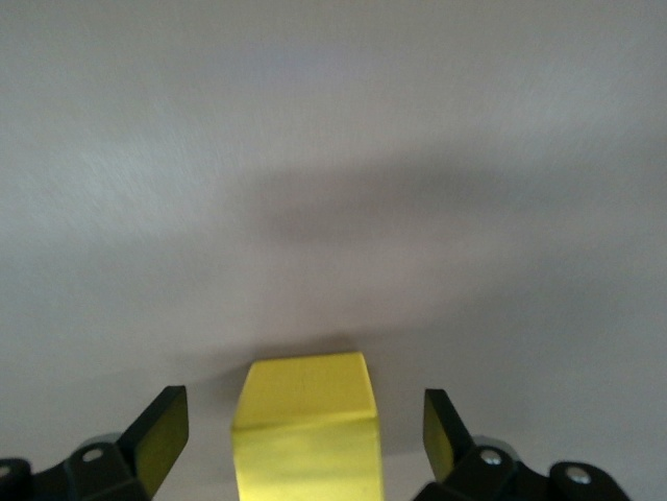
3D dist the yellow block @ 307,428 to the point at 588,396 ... 0.141 m
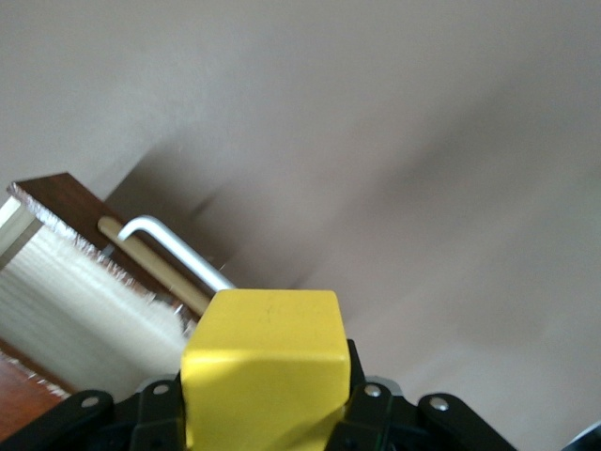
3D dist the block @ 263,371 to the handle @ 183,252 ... 0.256 m
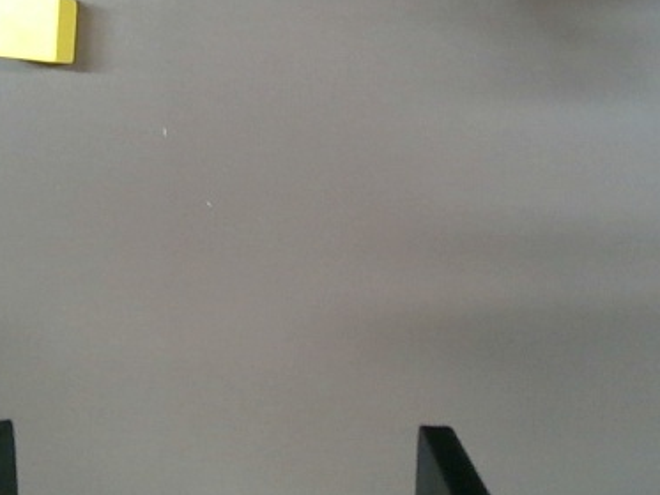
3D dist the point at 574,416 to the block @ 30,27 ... 0.545 m
